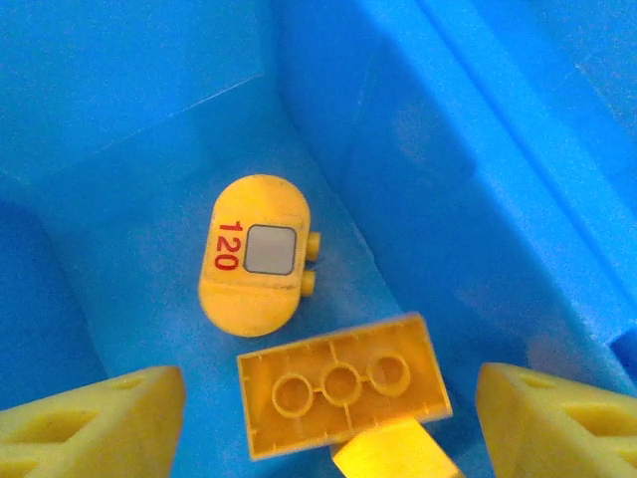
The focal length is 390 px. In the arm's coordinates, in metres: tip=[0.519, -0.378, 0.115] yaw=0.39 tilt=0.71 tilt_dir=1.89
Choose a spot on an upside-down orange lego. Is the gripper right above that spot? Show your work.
Upside-down orange lego: at (343, 393)
Spot straight below the gripper: (323, 377)
Gap right in the picture ≈ 0.007 m
Gap up in the picture ≈ -0.005 m
Picture right, in the arm's axes = (cos(yaw), sin(yaw)) = (cos(0.39), sin(0.39)) = (0.925, 0.380)
Picture up, in the arm's axes = (-sin(yaw), cos(yaw)) = (-0.380, 0.925)
Move = gap right × picture right + gap up × picture up = 0.007 × (0.925, 0.380) + (-0.005) × (-0.380, 0.925) = (0.008, -0.002) m
Target = tip + move = (0.519, -0.378) + (0.008, -0.002) = (0.527, -0.380) m
Length of the move = √(0.008² + (-0.002)²) = 0.008 m
Lined up (within 0.02 m)? 0.008 < 0.02, so yes
